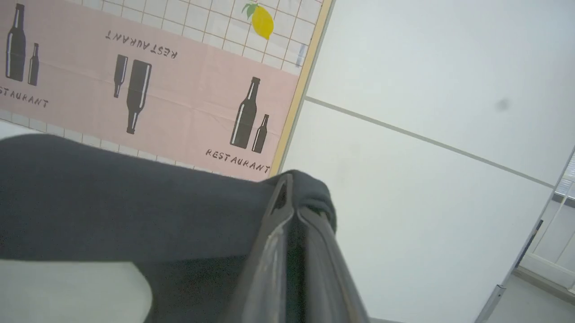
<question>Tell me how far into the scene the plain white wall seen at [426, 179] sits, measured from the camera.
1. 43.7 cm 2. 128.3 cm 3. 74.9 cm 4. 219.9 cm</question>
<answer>3. 74.9 cm</answer>
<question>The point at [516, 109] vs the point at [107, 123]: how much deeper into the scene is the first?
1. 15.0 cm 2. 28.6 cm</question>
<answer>1. 15.0 cm</answer>
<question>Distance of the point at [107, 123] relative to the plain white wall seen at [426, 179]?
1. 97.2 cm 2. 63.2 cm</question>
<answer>1. 97.2 cm</answer>
